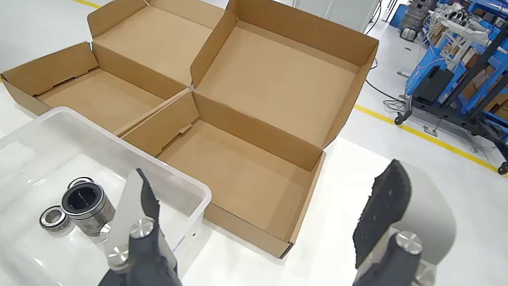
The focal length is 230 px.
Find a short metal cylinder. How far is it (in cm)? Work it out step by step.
Pixel: (86, 203)
Endpoints: (70, 187), (106, 223)
Apparent span = sqrt((106 - 70)^2 + (223 - 187)^2) = 51 px
True span: about 6.7 cm
Distance from the camera = focal length * true span / apparent span = 230 * 6.7 / 51 = 30.2 cm
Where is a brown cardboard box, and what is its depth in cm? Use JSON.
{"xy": [69, 77], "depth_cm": 51.4}
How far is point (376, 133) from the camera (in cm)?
174.2
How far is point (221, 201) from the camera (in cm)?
40.2
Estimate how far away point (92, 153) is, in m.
0.396
